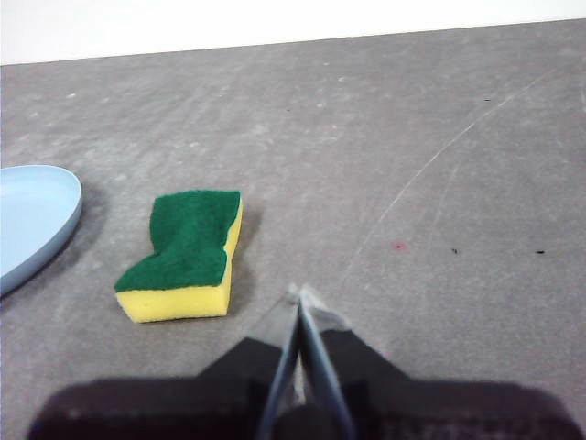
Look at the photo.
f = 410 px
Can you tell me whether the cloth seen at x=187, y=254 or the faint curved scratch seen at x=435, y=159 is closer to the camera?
The cloth
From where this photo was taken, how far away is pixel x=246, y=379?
5.8 cm
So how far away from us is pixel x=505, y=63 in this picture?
53.0 cm
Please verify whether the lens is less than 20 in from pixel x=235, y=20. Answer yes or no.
No
